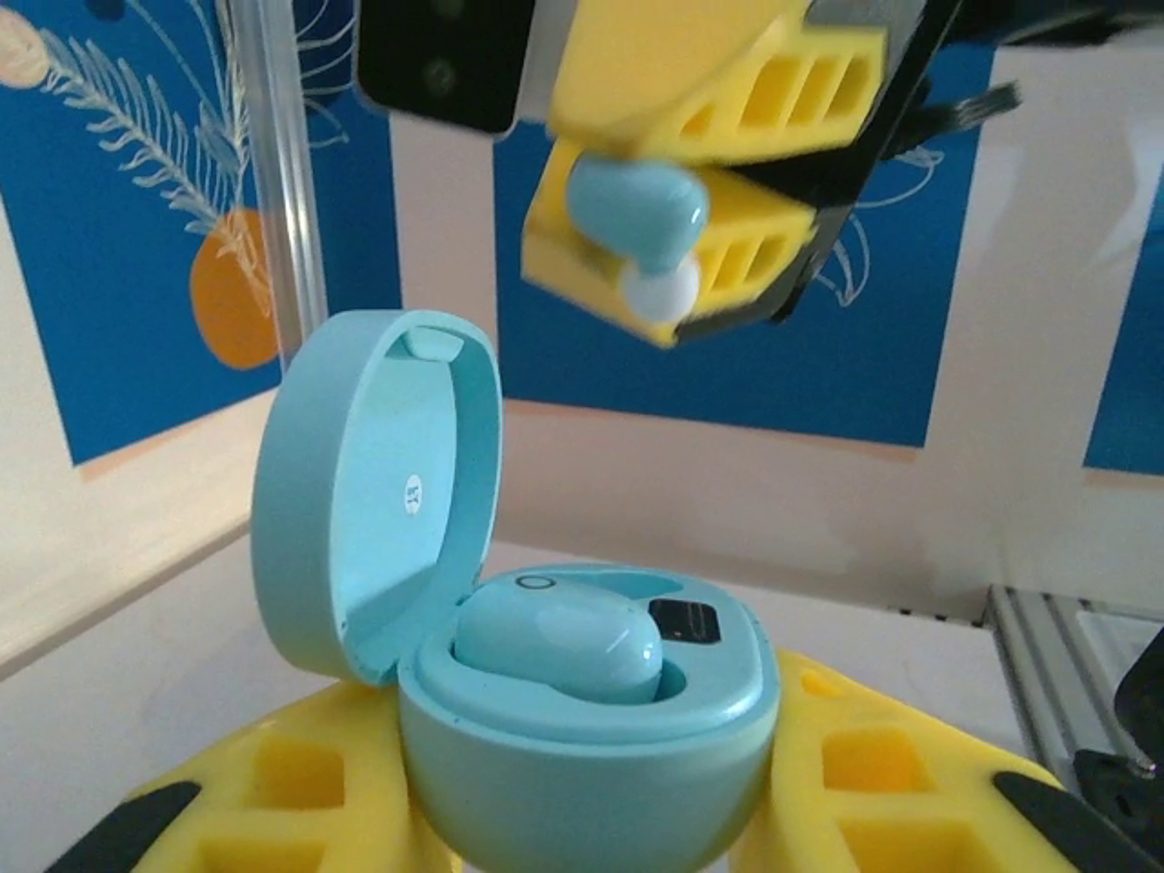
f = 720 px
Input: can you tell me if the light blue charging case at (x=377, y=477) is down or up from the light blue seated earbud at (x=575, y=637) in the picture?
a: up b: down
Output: a
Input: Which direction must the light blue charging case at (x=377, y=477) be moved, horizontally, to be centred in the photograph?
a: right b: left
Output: a
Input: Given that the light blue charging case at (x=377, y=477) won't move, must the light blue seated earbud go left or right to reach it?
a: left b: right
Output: a
